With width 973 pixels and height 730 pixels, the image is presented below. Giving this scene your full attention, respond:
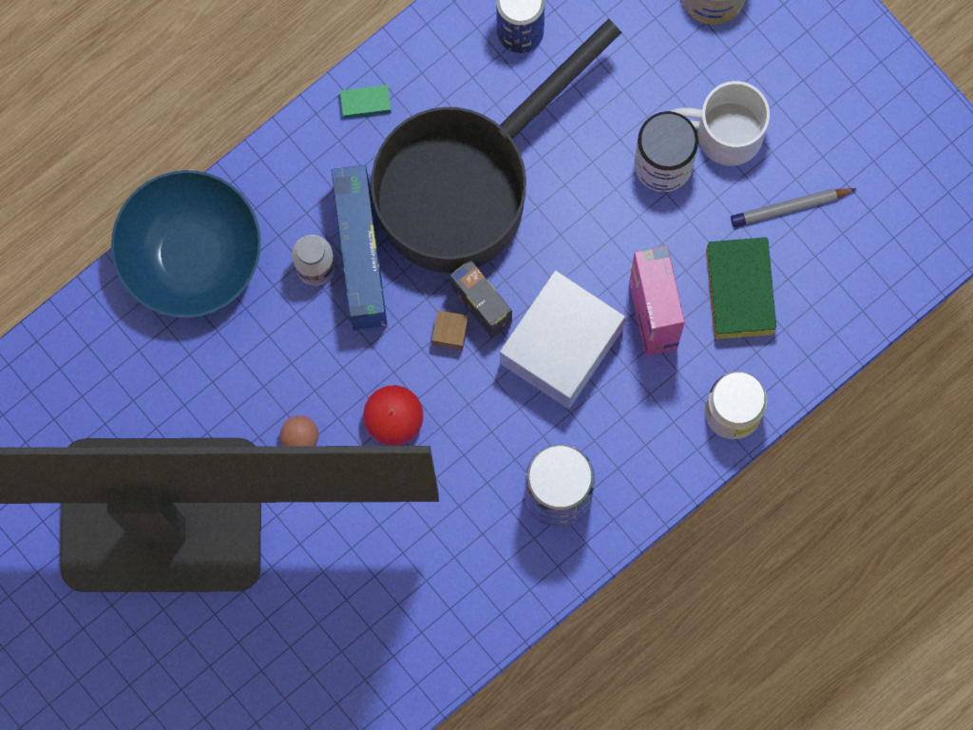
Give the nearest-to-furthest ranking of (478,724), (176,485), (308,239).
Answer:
1. (176,485)
2. (308,239)
3. (478,724)

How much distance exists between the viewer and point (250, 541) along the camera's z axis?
389.7 centimetres

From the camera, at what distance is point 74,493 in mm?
3687

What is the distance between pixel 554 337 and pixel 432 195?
0.234 m

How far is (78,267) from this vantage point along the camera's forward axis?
4903 millimetres

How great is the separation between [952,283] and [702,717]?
3.434 ft

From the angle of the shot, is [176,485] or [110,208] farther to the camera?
[110,208]

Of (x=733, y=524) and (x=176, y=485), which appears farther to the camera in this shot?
(x=733, y=524)

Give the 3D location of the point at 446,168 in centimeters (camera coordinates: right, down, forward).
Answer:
(-4.5, -21.9, 396.8)

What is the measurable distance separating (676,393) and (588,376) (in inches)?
4.05

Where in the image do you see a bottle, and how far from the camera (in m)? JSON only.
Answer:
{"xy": [314, 259], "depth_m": 3.855}

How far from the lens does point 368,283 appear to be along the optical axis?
12.677 feet

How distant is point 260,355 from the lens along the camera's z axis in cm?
394.0

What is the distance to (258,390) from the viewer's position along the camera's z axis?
3934 millimetres

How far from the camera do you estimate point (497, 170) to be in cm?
396.7

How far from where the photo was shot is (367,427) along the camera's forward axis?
3.887m

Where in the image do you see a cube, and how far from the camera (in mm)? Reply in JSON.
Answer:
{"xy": [449, 330], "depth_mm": 3908}

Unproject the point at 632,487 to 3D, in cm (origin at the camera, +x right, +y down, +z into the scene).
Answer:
(16.1, 13.5, 391.3)

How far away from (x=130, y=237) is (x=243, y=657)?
0.482 metres
